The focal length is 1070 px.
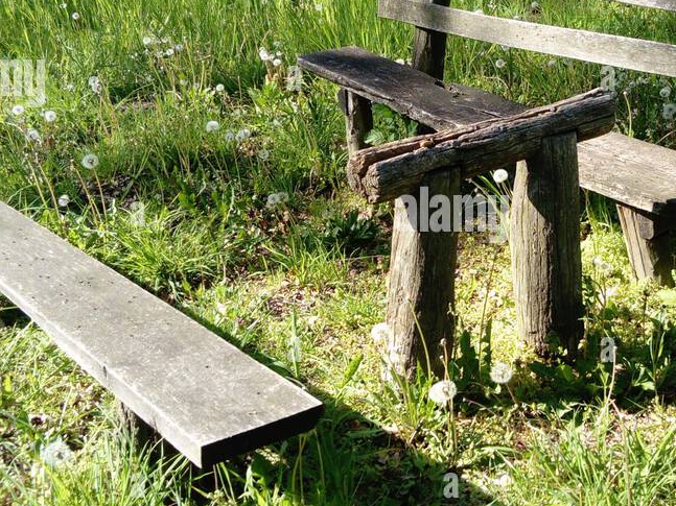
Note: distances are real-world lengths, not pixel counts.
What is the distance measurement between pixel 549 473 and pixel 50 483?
137 cm

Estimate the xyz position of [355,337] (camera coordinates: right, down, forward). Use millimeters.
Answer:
(66, 308, 3911)

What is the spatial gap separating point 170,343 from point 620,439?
1.39 m

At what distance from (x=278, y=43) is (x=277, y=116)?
71cm

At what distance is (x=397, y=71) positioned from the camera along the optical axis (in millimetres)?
5086

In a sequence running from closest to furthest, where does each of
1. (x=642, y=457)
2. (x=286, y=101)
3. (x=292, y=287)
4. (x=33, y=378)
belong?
(x=642, y=457) → (x=33, y=378) → (x=292, y=287) → (x=286, y=101)

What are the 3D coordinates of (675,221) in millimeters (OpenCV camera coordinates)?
(1164, -109, 3613)

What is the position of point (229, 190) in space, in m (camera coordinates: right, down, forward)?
(-0.48, -0.28, 4.86)

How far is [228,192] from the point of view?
4856 mm

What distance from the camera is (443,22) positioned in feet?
17.1

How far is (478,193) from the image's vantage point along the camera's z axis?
477 cm

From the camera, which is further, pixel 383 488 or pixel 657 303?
pixel 657 303

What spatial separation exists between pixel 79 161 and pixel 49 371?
1.67m

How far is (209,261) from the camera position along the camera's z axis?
4.46 metres

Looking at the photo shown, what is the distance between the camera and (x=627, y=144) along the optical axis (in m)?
4.28

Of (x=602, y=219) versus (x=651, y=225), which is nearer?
(x=651, y=225)

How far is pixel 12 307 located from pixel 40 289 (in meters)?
0.90

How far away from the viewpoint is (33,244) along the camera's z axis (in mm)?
3786

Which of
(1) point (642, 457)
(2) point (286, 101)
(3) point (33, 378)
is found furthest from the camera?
(2) point (286, 101)

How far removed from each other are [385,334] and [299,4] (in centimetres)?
348

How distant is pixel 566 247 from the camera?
137 inches

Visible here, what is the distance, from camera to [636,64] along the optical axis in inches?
168

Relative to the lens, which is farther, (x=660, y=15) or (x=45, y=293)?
(x=660, y=15)
